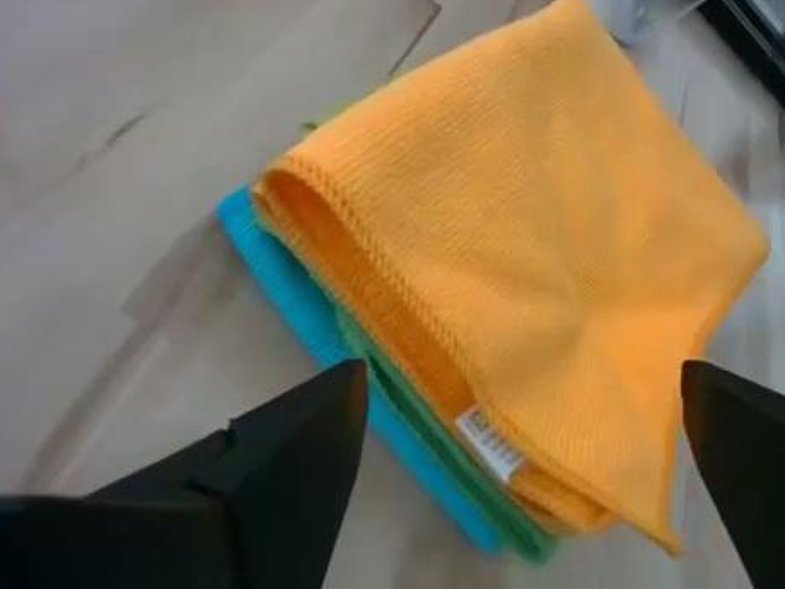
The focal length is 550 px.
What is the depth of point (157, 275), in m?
0.163
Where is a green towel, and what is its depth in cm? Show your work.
Pixel: (533, 543)
Opposite edges: (341, 334), (548, 559)
Size in the image = √((548 - 341)² + (559 - 334)²) = 306 px
Actual size ≈ 9.8 cm
Distance = focal length × actual size / size in the image = 550 × 9.8 / 306 = 17.6 cm
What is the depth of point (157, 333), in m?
0.158
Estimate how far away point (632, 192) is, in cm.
22.7
